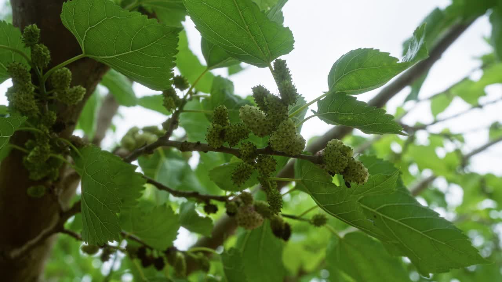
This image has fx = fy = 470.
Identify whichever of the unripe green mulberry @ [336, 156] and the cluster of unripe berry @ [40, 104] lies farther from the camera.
cluster of unripe berry
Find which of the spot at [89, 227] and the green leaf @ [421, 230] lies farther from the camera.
green leaf @ [421, 230]
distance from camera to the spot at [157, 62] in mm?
258
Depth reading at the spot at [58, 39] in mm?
318
